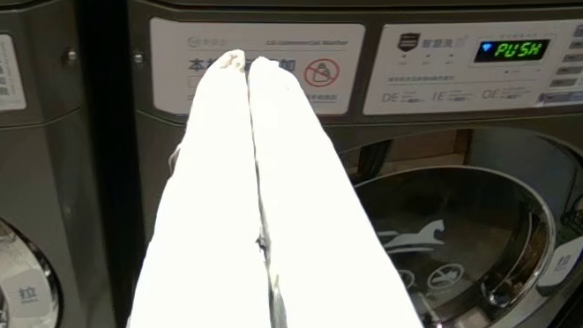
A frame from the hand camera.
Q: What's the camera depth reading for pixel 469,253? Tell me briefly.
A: The camera is 85.4 cm from pixel 469,253.
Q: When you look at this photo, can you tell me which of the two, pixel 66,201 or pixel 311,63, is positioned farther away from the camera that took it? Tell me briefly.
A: It's pixel 66,201.
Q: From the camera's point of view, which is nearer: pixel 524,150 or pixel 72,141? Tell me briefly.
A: Pixel 72,141 sits closer.
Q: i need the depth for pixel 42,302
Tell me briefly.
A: That's 76.0 cm.
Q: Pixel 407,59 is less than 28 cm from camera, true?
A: no
